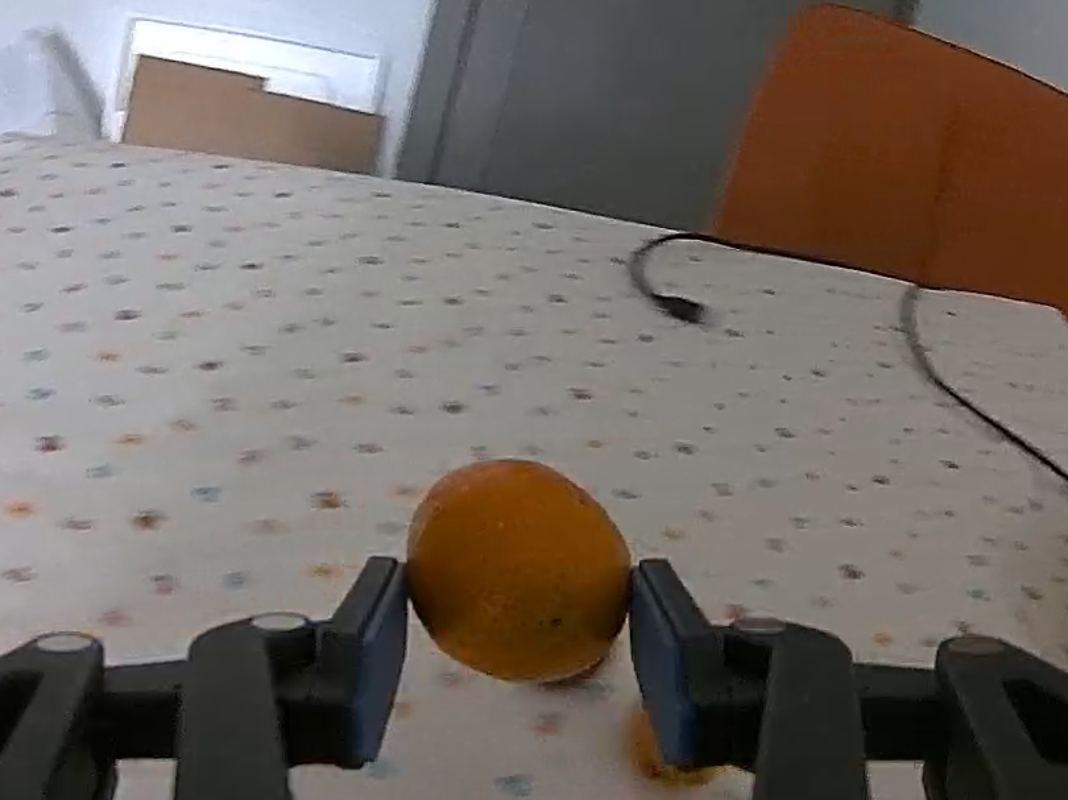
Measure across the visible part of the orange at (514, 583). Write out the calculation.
Real size: about 3.2 cm
Edge pixels: (484, 674), (552, 470)
Size in the image = sqrt((552 - 484)^2 + (674 - 470)^2) = 215 px
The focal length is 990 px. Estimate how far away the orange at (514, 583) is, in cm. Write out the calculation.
Distance = focal length * real size / size in the image = 990 * 3.2 / 215 = 14.7 cm
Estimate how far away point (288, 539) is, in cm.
27.4
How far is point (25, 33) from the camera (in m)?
1.400
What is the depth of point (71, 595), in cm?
23.0
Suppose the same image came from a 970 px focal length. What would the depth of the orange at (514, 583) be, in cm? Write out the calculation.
Distance = focal length * real size / size in the image = 970 * 3.2 / 215 = 14.4 cm
